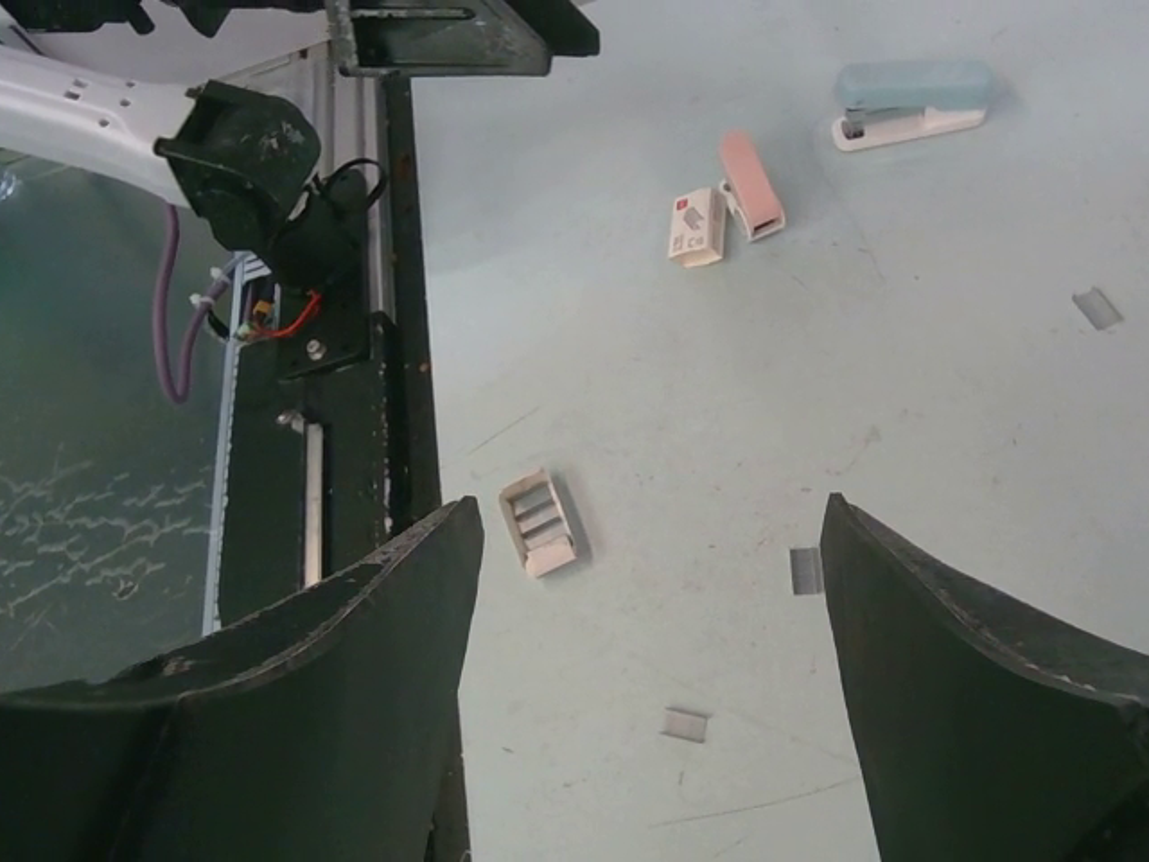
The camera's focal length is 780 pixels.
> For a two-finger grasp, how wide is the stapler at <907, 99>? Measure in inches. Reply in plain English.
Close to 2.1 in.
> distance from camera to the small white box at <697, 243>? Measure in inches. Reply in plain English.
The camera is 20.5 in from the small white box at <697, 243>.
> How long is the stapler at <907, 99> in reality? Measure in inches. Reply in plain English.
I make the stapler at <907, 99> about 3.9 in.
